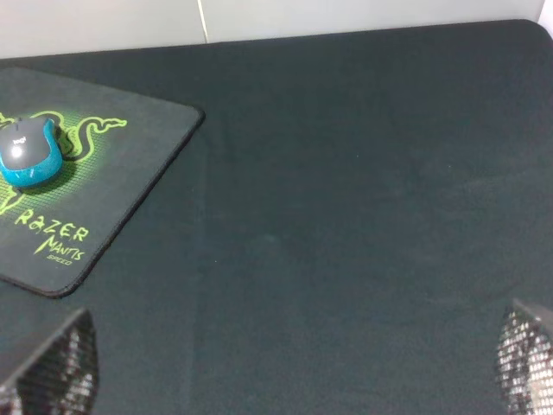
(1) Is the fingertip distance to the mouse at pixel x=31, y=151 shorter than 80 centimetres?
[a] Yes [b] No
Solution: a
